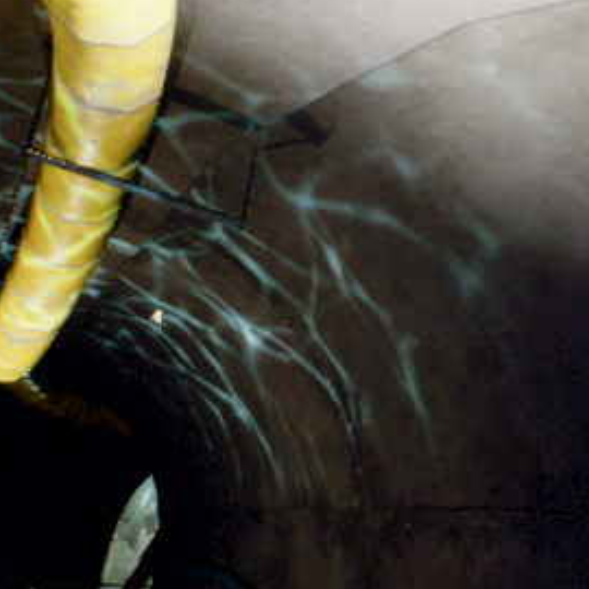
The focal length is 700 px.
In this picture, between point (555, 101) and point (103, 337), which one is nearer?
point (555, 101)

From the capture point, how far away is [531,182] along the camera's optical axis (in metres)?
3.01

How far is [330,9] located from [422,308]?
1757mm

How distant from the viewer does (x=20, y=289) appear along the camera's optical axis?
4.28 meters

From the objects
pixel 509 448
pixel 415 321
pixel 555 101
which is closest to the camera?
pixel 555 101

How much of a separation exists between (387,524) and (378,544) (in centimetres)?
17

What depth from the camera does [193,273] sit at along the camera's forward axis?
17.1 ft

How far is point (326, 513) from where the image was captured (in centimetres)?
518

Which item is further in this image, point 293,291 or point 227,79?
point 293,291

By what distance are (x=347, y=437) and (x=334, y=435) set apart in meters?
0.17

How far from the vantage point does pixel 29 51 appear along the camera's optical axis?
3.20m

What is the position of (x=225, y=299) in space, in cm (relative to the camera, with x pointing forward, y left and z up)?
(527, 48, -5)

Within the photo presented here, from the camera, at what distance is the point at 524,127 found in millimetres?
2854

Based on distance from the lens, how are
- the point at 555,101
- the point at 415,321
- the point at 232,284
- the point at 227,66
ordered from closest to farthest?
the point at 555,101, the point at 227,66, the point at 415,321, the point at 232,284

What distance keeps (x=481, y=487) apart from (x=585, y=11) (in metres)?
2.43

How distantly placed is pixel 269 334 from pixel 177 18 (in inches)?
111

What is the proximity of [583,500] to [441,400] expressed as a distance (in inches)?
36.0

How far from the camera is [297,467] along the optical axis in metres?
5.57

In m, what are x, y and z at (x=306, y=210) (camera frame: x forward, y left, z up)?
(3.87, -0.08, 0.46)

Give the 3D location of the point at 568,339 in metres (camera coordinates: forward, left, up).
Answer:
(3.25, -1.33, -0.22)

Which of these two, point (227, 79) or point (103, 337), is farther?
point (103, 337)

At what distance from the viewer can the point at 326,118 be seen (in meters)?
3.28

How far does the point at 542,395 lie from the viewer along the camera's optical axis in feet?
11.2
